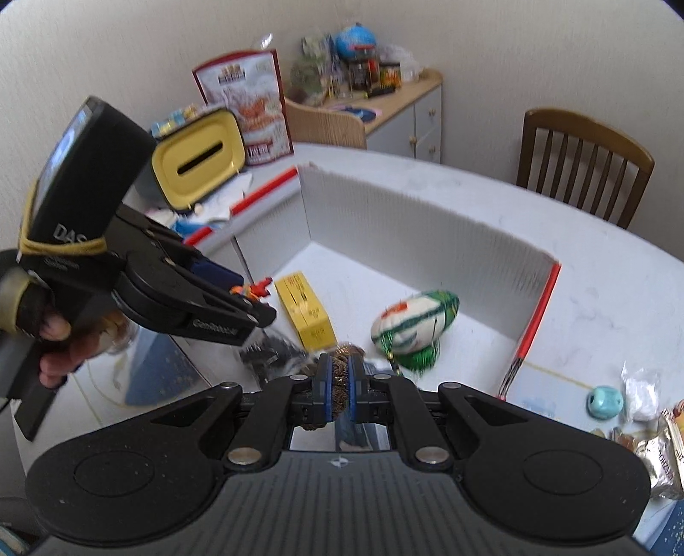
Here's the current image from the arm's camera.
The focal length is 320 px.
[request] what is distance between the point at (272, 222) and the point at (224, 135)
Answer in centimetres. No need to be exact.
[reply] 28cm
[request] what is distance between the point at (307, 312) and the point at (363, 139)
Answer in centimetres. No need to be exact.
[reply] 42cm
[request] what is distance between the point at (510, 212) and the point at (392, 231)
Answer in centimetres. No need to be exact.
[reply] 22cm
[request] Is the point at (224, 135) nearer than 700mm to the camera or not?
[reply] Yes
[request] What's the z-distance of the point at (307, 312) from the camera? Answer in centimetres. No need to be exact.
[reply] 29cm
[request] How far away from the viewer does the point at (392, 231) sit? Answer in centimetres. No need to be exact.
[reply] 30cm
